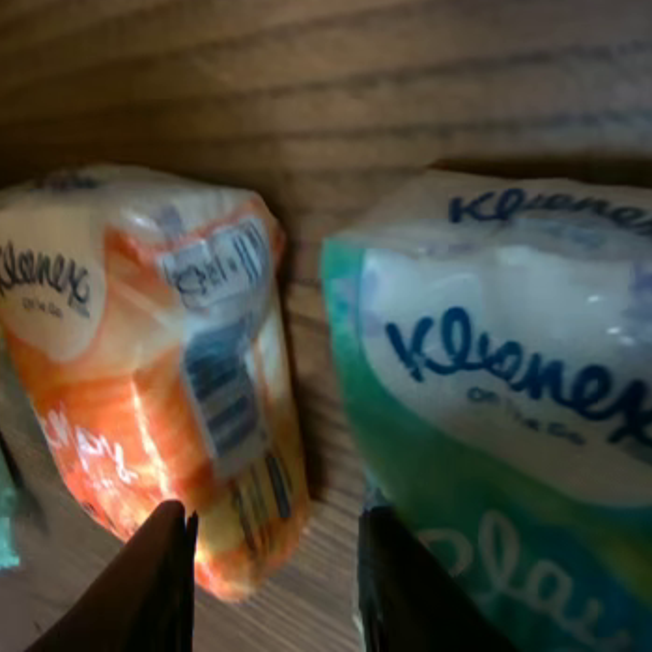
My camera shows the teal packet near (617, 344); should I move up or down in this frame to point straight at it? Looks like up.
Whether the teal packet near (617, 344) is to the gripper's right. yes
